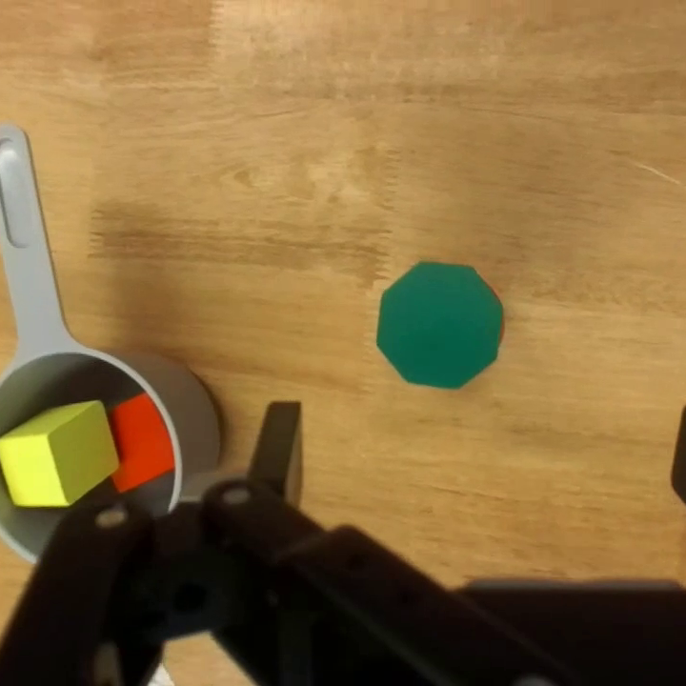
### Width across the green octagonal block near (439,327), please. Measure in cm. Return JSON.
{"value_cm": 3.7}

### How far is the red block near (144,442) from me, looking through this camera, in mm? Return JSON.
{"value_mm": 282}

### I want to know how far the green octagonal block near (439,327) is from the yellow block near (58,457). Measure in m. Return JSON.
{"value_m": 0.152}

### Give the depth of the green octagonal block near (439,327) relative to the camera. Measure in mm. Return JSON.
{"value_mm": 208}

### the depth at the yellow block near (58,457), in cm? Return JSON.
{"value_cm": 25.9}

